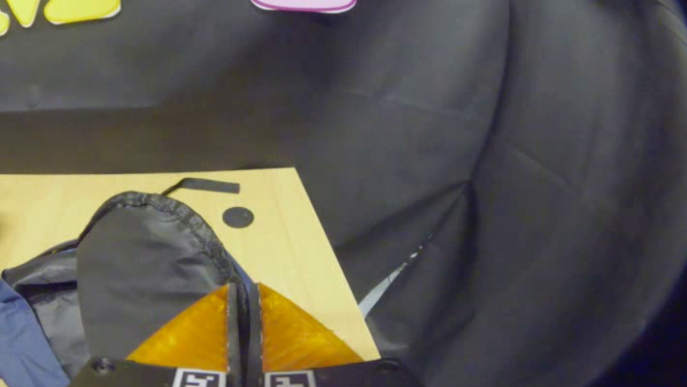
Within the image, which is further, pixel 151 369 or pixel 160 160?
pixel 160 160

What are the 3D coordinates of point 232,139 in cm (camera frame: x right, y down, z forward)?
(-21.1, -12.0, 58.1)

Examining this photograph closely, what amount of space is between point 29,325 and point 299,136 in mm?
598

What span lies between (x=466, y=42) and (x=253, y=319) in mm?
653

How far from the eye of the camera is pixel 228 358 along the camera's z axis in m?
0.08

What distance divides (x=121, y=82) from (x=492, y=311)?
3.174 feet

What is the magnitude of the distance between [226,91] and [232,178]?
21.6 cm

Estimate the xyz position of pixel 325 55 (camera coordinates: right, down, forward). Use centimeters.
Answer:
(-1.7, -26.5, 50.1)

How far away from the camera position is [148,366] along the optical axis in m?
0.06

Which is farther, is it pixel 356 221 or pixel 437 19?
pixel 356 221

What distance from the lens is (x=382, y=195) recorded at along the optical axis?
76.0 centimetres

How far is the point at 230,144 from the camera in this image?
1.930 feet

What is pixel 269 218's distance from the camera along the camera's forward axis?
0.56m

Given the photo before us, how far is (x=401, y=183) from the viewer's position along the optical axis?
2.440 feet

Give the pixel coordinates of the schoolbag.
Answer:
(140,274)

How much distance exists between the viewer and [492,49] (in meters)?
0.57

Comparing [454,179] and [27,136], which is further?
[454,179]

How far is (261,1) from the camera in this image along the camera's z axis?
40.0cm
